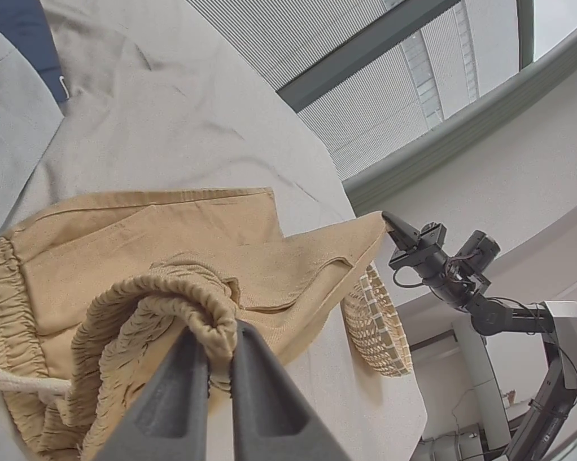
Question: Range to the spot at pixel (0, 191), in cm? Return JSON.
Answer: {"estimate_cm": 13.3}

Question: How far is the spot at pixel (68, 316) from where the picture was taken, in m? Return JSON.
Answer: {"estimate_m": 0.150}

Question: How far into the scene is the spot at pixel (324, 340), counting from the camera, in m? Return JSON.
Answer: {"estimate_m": 0.525}

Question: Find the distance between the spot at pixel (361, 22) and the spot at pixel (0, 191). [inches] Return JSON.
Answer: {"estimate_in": 61.5}

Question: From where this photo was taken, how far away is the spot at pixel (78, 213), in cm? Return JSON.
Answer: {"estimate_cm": 18.1}

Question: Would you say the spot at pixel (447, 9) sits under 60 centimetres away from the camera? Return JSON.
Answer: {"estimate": false}

